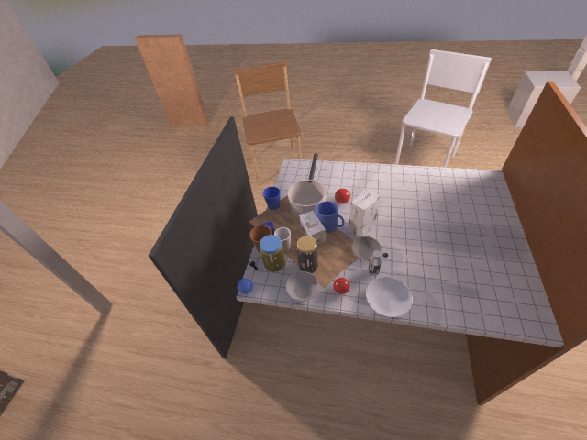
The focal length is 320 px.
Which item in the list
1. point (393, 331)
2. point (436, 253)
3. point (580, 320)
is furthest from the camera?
point (393, 331)

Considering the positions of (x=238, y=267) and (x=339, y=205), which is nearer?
(x=339, y=205)

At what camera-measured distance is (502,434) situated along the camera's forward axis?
4.923 ft

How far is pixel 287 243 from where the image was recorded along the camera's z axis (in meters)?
1.288

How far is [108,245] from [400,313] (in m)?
2.294

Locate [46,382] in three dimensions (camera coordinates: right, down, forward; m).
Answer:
(-1.423, 0.937, 1.828)

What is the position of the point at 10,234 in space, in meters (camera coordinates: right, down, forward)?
(-1.300, 0.065, 1.460)

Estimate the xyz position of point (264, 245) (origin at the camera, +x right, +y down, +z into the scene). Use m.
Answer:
(-0.108, 0.094, 1.189)

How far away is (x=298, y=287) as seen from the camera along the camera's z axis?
1212 millimetres

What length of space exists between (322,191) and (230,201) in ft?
1.702

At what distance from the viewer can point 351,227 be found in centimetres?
133.9

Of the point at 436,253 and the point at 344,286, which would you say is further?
the point at 436,253

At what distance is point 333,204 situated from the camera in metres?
1.356

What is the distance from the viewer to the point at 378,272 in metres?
1.214

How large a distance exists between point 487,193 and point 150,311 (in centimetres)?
205.5

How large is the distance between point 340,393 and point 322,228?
95.9 centimetres

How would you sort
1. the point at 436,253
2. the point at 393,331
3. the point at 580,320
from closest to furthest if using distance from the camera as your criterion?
the point at 580,320, the point at 436,253, the point at 393,331

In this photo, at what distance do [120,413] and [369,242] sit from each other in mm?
1595

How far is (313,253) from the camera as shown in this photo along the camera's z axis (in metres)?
1.154

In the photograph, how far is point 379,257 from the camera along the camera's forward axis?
114.3cm

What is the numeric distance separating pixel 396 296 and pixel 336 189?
0.613 metres

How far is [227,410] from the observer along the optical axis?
1.660 metres

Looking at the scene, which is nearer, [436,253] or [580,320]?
[580,320]
